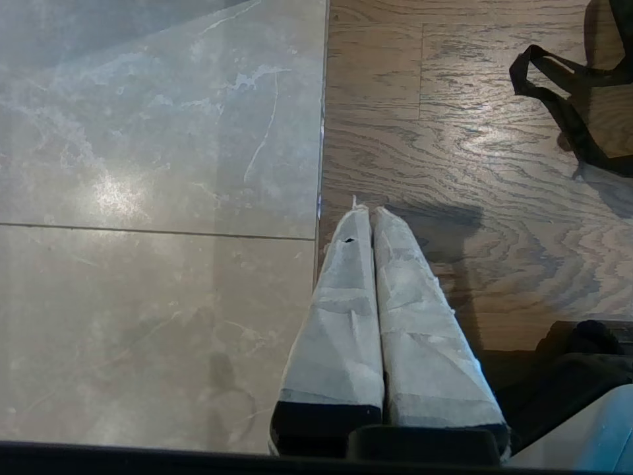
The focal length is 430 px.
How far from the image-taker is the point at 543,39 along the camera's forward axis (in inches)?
20.96

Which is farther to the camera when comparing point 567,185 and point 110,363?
point 110,363

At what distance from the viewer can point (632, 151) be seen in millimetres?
528

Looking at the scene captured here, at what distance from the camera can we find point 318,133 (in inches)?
22.08

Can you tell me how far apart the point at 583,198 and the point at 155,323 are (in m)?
0.593

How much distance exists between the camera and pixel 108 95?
1.891 feet

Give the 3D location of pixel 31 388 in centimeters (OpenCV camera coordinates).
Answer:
(-39.8, 21.2, 60.1)

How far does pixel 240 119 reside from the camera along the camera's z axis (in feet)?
1.858

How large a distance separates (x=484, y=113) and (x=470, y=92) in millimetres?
34

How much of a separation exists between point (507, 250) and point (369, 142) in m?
0.232

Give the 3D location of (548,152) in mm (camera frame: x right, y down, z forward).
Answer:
(307, -112, 537)

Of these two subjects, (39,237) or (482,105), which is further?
(39,237)

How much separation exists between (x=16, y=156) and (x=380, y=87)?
50.3 centimetres

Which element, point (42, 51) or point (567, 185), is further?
point (42, 51)

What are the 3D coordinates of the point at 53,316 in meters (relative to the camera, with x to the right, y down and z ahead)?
(-0.361, 0.110, 0.591)

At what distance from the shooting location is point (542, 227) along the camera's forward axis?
541 millimetres

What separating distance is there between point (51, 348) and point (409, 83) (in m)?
0.608

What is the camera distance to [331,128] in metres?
0.560

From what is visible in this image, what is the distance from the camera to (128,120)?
0.575m

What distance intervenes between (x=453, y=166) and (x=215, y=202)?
12.61 inches

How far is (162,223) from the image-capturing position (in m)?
0.573
